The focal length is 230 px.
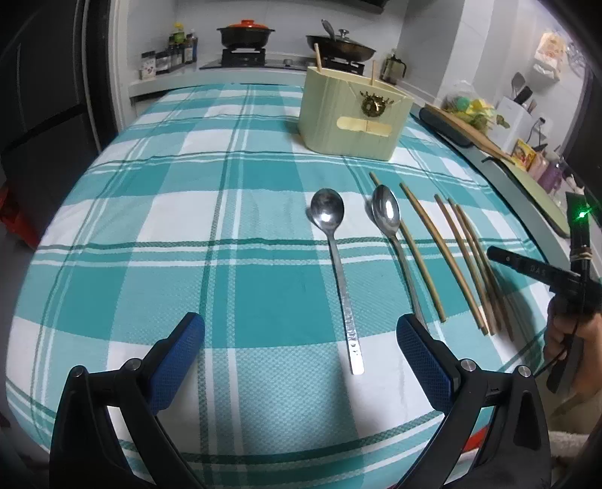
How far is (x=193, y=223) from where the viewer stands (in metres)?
0.210

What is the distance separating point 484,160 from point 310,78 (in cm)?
46.2

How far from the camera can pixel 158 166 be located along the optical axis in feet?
0.873

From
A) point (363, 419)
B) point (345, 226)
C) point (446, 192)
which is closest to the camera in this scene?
point (363, 419)

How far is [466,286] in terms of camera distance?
0.204 m

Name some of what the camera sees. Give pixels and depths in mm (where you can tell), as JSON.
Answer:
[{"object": "rounder spoon", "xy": [334, 256], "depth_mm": 209}, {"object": "teal-and-white checked cloth", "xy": [150, 210], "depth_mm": 213}, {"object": "pale wooden utensil holder", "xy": [353, 116], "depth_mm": 293}, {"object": "orange lid", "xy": [247, 25]}]

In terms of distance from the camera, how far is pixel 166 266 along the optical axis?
17.6 centimetres

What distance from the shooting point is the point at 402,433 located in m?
0.111

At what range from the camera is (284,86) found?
62.5cm

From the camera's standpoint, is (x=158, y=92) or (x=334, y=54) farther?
(x=334, y=54)

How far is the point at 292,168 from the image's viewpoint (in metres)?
0.296

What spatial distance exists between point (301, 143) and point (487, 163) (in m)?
0.482

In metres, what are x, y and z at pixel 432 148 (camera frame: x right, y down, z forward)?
(0.333, -0.253, 0.473)

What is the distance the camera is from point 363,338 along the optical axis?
0.532 feet

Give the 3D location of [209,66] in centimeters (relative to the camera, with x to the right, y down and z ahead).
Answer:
(-32.9, -66.8, 60.7)

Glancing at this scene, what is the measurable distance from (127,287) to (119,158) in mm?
259

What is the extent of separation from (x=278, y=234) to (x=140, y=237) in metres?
0.139

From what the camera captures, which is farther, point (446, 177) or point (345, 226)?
point (446, 177)
